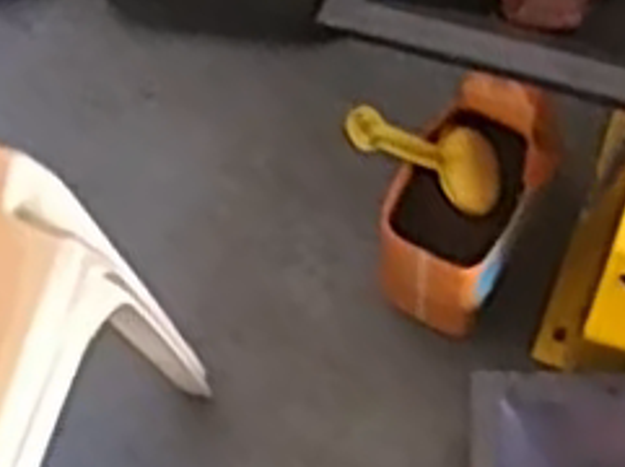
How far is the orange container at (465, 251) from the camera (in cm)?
134.7
